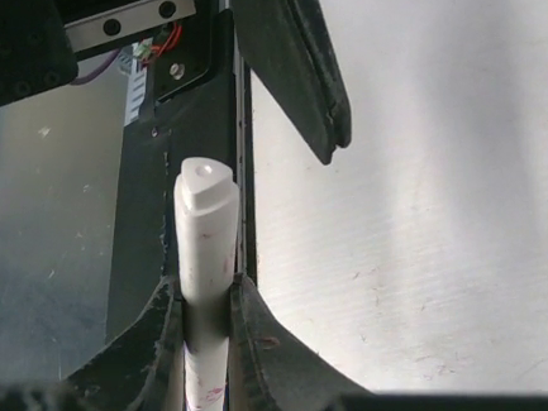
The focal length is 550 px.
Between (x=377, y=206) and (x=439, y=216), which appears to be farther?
(x=377, y=206)

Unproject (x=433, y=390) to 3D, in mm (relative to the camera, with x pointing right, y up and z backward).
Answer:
(76, -89, -269)

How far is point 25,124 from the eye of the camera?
2.135 feet

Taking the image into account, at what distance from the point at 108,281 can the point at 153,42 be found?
0.22 metres

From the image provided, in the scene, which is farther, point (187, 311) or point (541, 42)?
point (541, 42)

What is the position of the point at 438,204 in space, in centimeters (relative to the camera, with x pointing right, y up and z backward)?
(8.5, 0.0, -29.8)

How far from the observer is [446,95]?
0.32 meters

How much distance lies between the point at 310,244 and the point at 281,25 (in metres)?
0.21

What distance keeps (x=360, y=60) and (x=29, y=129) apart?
1.471ft

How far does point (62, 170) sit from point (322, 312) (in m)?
0.36

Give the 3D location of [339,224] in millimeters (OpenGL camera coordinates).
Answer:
(38, -12, -330)

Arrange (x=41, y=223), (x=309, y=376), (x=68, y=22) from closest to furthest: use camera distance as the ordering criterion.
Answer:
(x=309, y=376) < (x=68, y=22) < (x=41, y=223)

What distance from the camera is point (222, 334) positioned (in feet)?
0.44

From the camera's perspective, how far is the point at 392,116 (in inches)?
13.07

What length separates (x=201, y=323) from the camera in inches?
5.10

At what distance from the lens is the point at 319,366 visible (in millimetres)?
87

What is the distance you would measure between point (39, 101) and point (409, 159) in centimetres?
50.0

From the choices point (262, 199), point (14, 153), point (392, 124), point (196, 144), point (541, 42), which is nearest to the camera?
point (541, 42)

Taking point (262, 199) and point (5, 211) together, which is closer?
point (262, 199)

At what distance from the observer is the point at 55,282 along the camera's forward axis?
503 millimetres

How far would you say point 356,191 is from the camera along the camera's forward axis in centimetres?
33.1

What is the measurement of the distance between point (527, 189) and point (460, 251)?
0.138ft

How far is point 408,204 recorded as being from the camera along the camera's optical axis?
30.9cm
